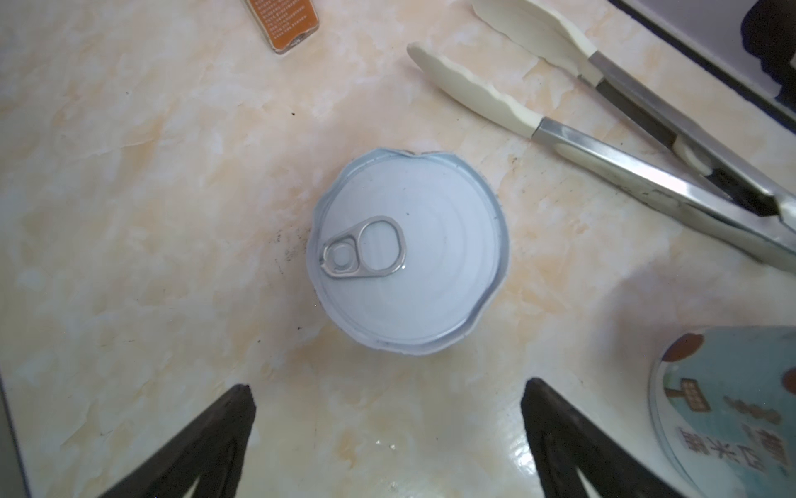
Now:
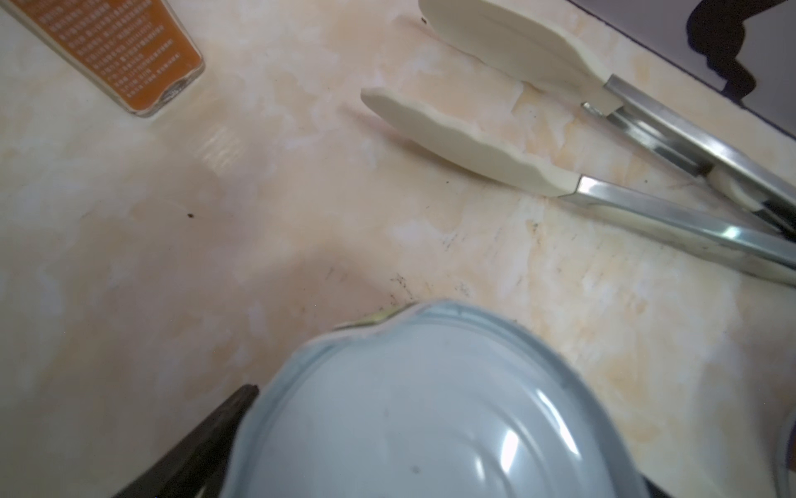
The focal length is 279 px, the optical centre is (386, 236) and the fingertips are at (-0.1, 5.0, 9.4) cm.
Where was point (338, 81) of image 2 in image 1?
[400, 43]
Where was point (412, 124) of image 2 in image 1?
[434, 69]
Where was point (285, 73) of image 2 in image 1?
[366, 35]
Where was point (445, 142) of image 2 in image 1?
[453, 84]
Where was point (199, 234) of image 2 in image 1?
[295, 125]
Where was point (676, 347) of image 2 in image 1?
[601, 262]
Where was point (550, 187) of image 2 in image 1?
[521, 124]
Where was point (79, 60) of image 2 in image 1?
[257, 13]
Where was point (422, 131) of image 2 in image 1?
[440, 75]
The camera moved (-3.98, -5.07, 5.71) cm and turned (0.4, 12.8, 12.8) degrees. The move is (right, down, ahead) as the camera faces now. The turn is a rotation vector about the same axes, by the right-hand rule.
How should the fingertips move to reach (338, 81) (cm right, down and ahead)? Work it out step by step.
In image 1: (400, 43)
Lens distortion: small, but non-square pixels can throw off triangulation
Depth by eye ≈ 14.3 cm
Right of the camera ≈ -2.4 cm
Down from the camera ≈ -7.4 cm
From the fingertips = (right, down, depth) - fingertips = (-2.4, -7.4, 14.3) - (-0.1, 5.0, 9.4) = (-2.3, -12.4, 4.9) cm
Would closing now pinch that exact spot? no
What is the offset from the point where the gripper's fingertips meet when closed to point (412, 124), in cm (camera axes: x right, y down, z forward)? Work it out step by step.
In image 1: (434, 69)
Lens distortion: small
Without the rotation = (434, 69) rotated by (-0.4, -12.8, -12.8) degrees = (334, 72)
Disparity in x = 334 - 412 = -78 px
Pixels from centre = 334 - 386 = -52 px
Depth = (focal length × move right - pixels from centre × move ahead) / disparity = (279 × (-3.98) - (-52) × 5.71) / (-78) = (-1110.42 - (-296.92)) / (-78) = -813.5 / (-78) = 10.4 cm
Right of the camera ≈ 1.0 cm
Down from the camera ≈ -3.9 cm
From the fingertips = (right, down, depth) - fingertips = (1.0, -3.9, 10.4) - (-0.1, 5.0, 9.4) = (1.1, -8.9, 1.0) cm
Would closing now pinch that exact spot? no
